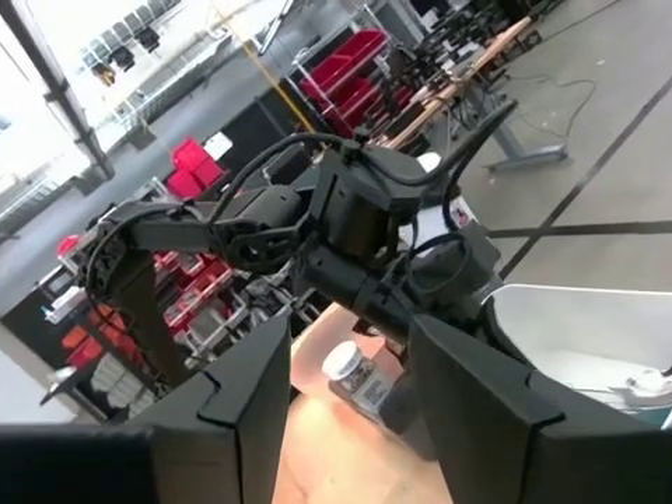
### dist pixel (487, 226) to pixel (59, 31)?
1: 347cm
2: 498cm
1

### dist pixel (380, 476) to pixel (655, 94)?
1: 190cm
2: 301cm
2

### dist pixel (598, 473) to pixel (77, 156)?
1: 509cm
2: 355cm
1

### Which is farther from the spot the photo was taken from, pixel (559, 213) or pixel (77, 156)?
1: pixel (559, 213)
2: pixel (77, 156)
2

### hey which is further back, pixel (59, 31) or pixel (487, 226)
1: pixel (487, 226)
2: pixel (59, 31)
2

